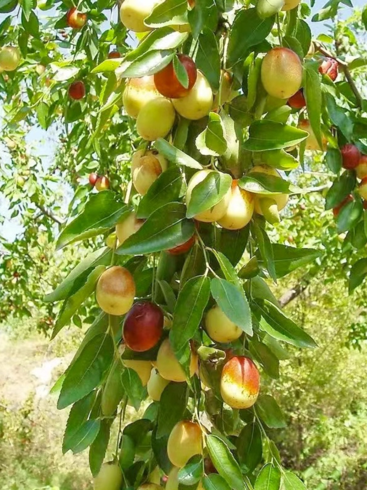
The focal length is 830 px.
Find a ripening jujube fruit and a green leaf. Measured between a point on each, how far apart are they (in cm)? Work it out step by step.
Ripening jujube fruit: pixel (215, 209), depth ≈ 56.1 cm
Green leaf: pixel (189, 315), depth ≈ 55.7 cm
Difference in the image plane ≈ 7.4 cm
Depth difference = 56.1 − 55.7 = 0.4 cm
Total distance = √(difference in the image plane² + depth difference²) = √(7.4² + 0.4²) = 7.4 cm
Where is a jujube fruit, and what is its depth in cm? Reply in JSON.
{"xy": [239, 382], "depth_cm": 58.0}
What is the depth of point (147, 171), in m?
0.597
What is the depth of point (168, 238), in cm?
56.6
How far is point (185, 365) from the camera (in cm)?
55.8
